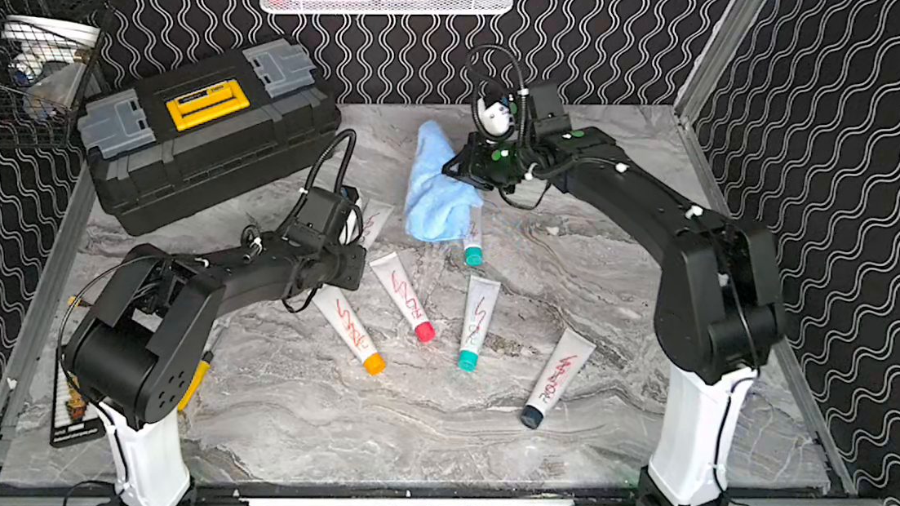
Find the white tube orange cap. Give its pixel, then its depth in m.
(333, 301), 0.947 m
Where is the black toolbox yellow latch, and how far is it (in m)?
(210, 135), 0.963 m
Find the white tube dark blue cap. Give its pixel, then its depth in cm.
(575, 349), 91.2 cm
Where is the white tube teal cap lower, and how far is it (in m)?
(481, 298), 0.953 m
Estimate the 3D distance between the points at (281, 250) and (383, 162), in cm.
47.7
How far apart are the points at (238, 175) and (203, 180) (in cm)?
5.7
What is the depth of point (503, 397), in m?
0.87
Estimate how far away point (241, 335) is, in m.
0.93
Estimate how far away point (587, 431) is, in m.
0.84
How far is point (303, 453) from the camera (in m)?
0.82
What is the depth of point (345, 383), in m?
0.88
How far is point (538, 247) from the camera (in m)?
1.03
